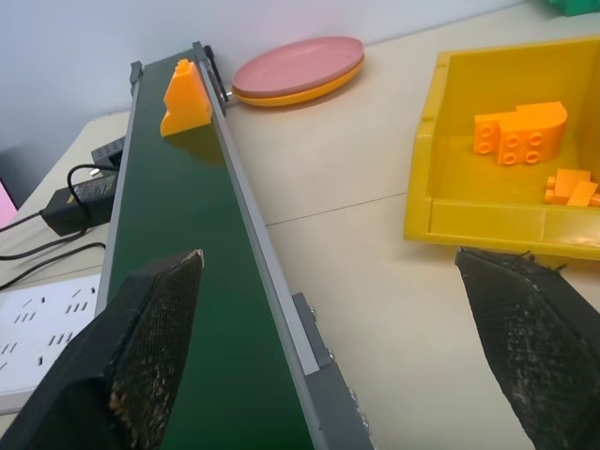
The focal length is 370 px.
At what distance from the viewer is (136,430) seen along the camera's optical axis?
0.062m

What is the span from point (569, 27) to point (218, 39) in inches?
20.90

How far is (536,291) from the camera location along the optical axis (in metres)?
0.069

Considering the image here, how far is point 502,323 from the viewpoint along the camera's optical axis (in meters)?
0.080

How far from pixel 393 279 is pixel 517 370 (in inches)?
7.13

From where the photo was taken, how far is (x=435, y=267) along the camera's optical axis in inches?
10.00

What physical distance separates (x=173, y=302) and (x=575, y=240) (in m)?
0.216

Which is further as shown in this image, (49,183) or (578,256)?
(49,183)

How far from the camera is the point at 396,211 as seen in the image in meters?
0.309

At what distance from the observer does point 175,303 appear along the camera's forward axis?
0.265 feet

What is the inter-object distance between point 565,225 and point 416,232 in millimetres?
81

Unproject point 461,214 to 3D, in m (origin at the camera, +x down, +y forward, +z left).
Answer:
(-0.006, 0.228, -0.099)

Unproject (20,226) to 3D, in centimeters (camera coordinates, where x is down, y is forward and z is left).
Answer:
(0.2, 45.5, 34.5)

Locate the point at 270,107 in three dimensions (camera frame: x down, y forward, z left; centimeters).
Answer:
(-17.1, 54.2, 4.2)

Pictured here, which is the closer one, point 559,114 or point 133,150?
point 559,114

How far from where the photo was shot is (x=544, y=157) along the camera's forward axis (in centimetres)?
30.3

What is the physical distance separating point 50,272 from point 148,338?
0.374 meters

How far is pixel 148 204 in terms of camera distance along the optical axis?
28.3 cm

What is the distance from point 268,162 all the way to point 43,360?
27.4 cm

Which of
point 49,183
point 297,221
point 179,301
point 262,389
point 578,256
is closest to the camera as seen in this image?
point 179,301

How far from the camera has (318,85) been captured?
49.4 centimetres

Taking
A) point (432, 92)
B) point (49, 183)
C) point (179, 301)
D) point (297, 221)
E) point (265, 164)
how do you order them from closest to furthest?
1. point (179, 301)
2. point (432, 92)
3. point (297, 221)
4. point (265, 164)
5. point (49, 183)
